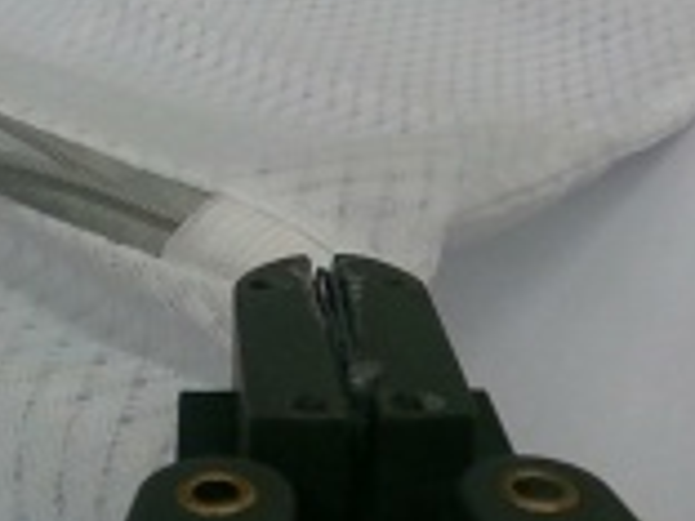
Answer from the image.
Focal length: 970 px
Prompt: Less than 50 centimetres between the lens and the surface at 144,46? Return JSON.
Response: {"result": true}

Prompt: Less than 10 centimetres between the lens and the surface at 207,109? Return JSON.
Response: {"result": false}

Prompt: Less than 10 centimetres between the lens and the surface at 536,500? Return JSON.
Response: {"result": true}

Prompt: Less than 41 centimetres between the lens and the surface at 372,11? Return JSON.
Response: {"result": true}

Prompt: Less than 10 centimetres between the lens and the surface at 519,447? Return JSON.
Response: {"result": false}

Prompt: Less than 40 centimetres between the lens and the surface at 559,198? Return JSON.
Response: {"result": true}

